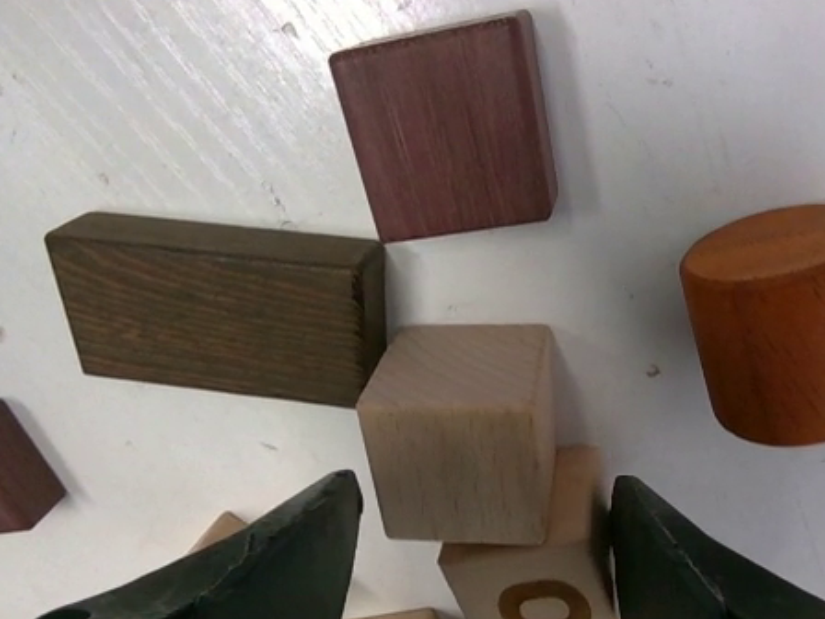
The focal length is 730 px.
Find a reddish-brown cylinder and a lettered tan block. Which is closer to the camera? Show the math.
Reddish-brown cylinder: pixel (785, 288), depth ≈ 10.1 cm
Lettered tan block: pixel (533, 601), depth ≈ 14.0 cm
Comparison: 10.1 < 14.0
Answer: reddish-brown cylinder
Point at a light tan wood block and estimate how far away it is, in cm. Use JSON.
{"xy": [453, 404], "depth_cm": 11.8}
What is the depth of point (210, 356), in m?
0.137
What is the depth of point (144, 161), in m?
0.132
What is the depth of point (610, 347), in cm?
14.0
